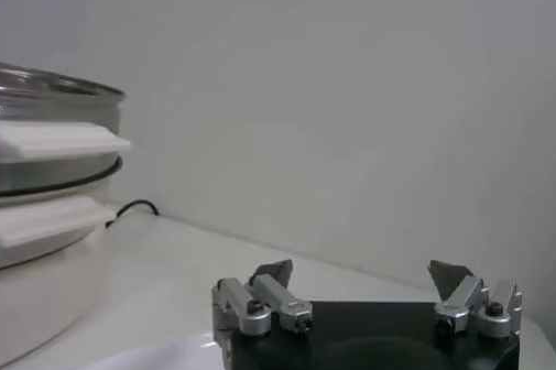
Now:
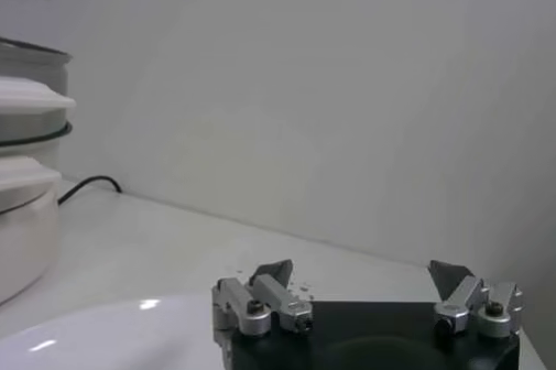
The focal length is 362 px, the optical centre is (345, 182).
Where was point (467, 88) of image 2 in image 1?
[506, 117]
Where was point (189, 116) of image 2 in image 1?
[226, 142]
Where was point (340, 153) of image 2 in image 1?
[375, 181]
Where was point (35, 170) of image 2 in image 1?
[94, 209]
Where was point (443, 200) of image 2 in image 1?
[480, 230]
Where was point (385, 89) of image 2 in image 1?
[421, 118]
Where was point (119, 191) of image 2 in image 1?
[157, 214]
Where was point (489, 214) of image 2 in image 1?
[528, 244]
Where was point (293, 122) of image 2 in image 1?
[328, 150]
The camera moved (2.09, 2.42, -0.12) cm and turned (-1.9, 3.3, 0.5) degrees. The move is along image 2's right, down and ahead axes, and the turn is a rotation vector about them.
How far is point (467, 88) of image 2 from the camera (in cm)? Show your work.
Same point in image 1: (506, 117)
Lens distortion: small
Corrected for the turn = (506, 117) rotated by (1.9, -3.3, -0.5) degrees = (482, 105)
Shift in y = 105 − 88 = 17 px
Pixels from centre = 105 − 182 = -77 px
Depth = (focal length × move down − pixels from centre × move ahead) ÷ shift = (362 × 2.42 − (-77) × (-0.12)) ÷ 17 = (876.04 − 9.24) ÷ 17 = 866.8 ÷ 17 = 51.0 cm
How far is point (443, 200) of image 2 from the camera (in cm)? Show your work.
Same point in image 1: (480, 230)
Lens distortion: small
Corrected for the turn = (480, 230) rotated by (1.9, -3.3, -0.5) degrees = (457, 216)
Shift in y = 216 − 200 = 16 px
Pixels from centre = 216 − 182 = 34 px
Depth = (focal length × move down − pixels from centre × move ahead) ÷ shift = (362 × 2.42 − 34 × (-0.12)) ÷ 16 = (876.04 − (-4.08)) ÷ 16 = 880.12 ÷ 16 = 55.0 cm
